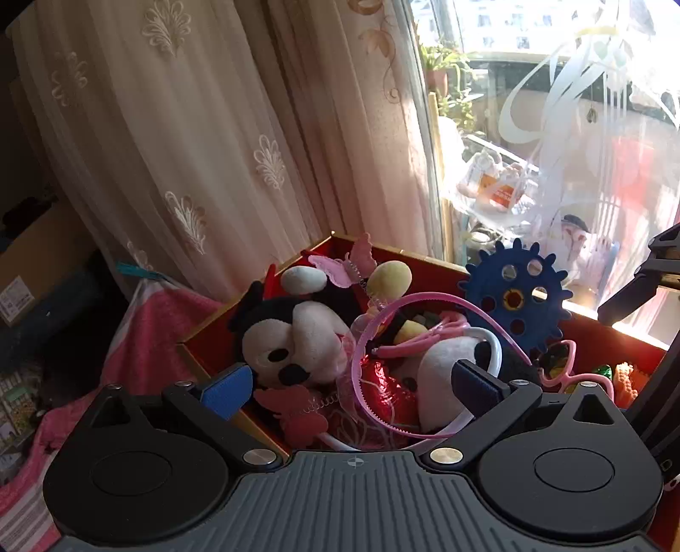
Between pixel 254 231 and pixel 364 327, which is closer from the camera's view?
pixel 364 327

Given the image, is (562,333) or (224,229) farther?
(224,229)

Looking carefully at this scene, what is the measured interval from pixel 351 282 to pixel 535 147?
0.573 meters

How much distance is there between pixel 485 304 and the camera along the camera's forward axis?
1.008 feet

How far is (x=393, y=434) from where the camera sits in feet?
0.713

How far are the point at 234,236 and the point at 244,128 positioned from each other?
0.167 m

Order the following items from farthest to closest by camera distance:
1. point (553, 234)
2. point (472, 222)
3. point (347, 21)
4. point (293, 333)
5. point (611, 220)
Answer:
point (472, 222) > point (553, 234) > point (611, 220) > point (347, 21) > point (293, 333)

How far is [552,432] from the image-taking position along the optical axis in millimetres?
58

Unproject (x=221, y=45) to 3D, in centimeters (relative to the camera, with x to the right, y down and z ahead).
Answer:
(-18.9, -35.0, 32.7)

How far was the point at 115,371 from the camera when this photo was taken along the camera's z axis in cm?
39.7

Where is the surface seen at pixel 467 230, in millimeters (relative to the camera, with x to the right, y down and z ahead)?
(351, -178, 924)

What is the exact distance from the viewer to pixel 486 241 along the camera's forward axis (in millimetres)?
876

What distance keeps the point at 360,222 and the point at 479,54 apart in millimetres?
471

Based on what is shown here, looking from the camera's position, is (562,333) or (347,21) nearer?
(562,333)

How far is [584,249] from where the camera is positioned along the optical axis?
0.632 metres

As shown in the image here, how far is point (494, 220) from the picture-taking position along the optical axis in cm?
78.2

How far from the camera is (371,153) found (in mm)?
562

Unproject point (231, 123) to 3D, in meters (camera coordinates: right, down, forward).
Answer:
(-0.177, -0.240, 0.393)

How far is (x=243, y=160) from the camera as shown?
1.401ft

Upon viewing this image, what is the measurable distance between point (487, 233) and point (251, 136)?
28.48 inches

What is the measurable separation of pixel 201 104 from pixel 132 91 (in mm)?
106

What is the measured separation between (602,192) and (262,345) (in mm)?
708

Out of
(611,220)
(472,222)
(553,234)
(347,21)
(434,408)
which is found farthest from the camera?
(472,222)
